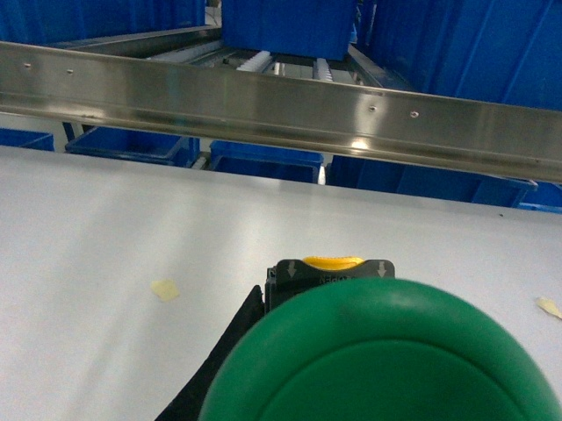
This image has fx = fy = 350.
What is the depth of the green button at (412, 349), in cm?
6.6
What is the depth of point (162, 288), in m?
0.399
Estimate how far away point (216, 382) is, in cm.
6.5
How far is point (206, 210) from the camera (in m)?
0.514
